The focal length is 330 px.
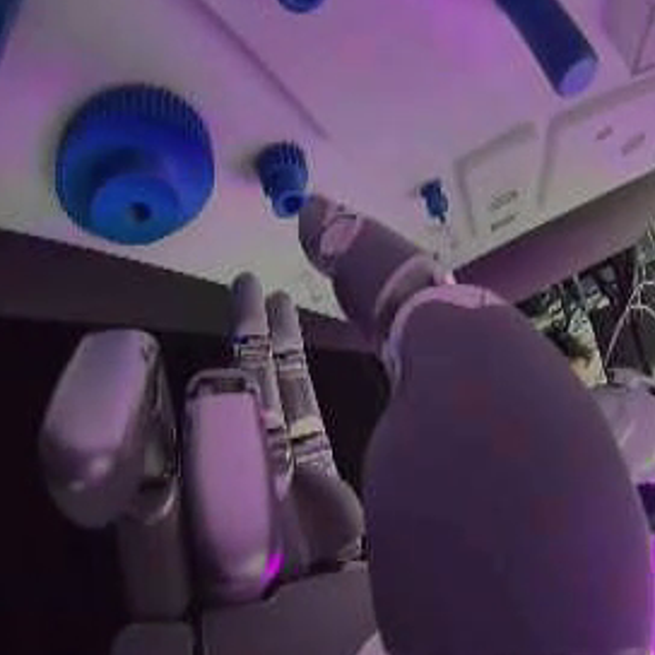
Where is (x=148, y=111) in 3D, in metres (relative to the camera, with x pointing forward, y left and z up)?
(0.093, 0.060, 0.058)

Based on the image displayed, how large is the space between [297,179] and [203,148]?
0.135 ft

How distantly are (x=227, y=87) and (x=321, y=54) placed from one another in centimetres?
3.4

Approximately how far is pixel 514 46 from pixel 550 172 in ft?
0.422

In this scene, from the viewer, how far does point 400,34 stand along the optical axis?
9.8 cm

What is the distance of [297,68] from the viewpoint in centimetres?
10.5

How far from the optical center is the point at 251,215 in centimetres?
17.4

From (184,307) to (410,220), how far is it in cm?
17.7

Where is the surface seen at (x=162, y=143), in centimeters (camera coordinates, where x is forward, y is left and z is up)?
(10.0, 5.7, 5.1)

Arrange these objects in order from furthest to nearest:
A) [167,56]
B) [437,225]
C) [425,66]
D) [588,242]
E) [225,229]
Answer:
[588,242]
[437,225]
[225,229]
[425,66]
[167,56]

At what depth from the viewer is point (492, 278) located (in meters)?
0.406

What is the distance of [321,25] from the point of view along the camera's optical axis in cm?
9.1

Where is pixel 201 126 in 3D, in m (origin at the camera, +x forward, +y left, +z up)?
(0.113, 0.049, 0.062)

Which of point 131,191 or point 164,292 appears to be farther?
point 164,292

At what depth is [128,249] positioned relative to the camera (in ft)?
0.507

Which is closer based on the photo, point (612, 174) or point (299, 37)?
point (299, 37)

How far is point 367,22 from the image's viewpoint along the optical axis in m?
0.092

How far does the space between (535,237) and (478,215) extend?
15.7cm

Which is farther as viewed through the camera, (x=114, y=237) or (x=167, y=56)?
(x=114, y=237)

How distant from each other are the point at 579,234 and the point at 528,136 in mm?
282

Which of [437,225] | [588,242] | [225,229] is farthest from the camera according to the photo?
[588,242]

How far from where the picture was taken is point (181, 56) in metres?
0.089

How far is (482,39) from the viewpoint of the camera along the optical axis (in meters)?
0.102
